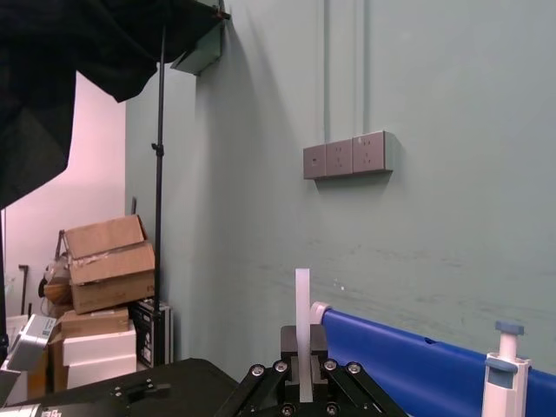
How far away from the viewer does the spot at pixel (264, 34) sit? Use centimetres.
The z-distance from the camera to the spot at pixel (264, 34) is 114.7cm.

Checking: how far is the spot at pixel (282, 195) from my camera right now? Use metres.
The camera is separated from the spot at pixel (282, 195) by 1.073m.

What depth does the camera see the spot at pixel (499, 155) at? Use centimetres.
The camera is separated from the spot at pixel (499, 155) by 60.3cm.

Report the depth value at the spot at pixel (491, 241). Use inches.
The depth of the spot at pixel (491, 241) is 24.1in.

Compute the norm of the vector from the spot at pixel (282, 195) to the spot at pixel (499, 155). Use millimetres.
The real-world distance between the spot at pixel (282, 195) and the spot at pixel (499, 155) is approximately 608mm.

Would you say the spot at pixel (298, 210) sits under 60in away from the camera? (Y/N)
Y

